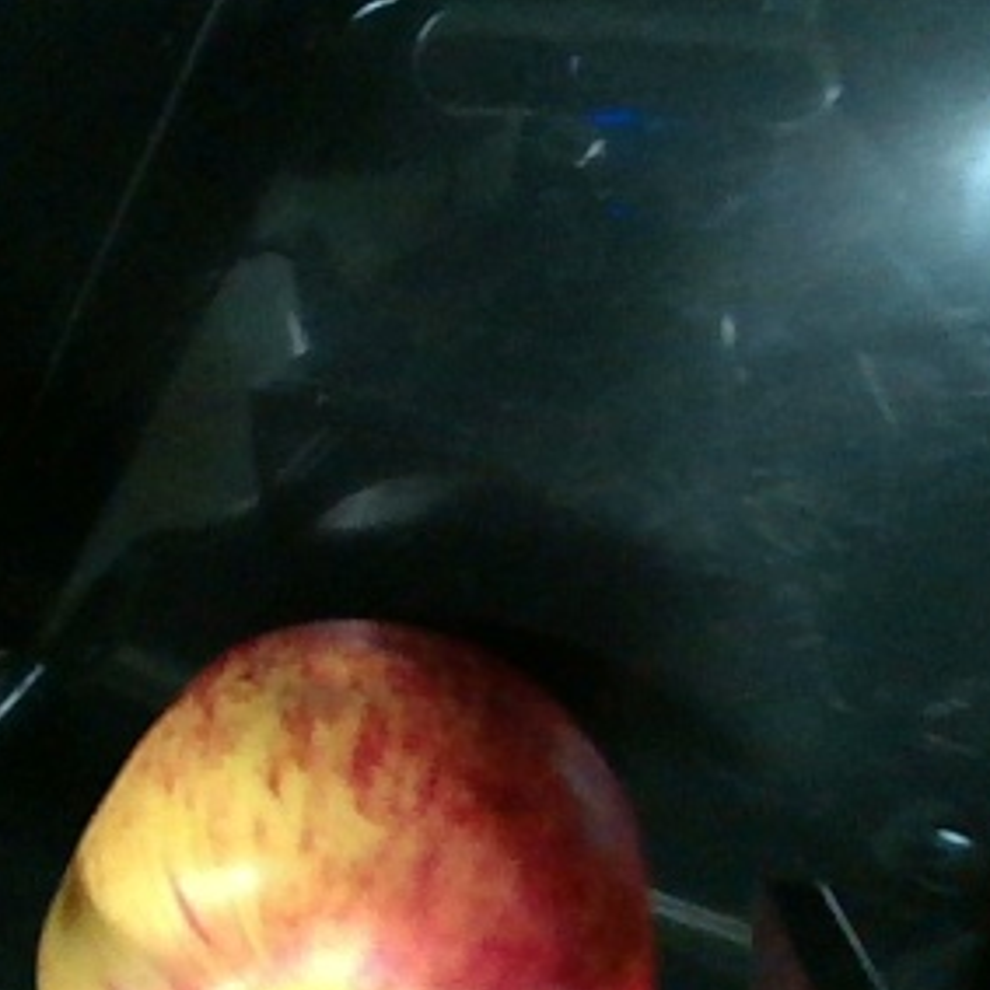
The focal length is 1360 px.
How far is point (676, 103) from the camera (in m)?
0.18
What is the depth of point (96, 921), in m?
0.15
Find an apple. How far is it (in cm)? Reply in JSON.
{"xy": [344, 949], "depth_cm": 14.0}
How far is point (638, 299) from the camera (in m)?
0.18
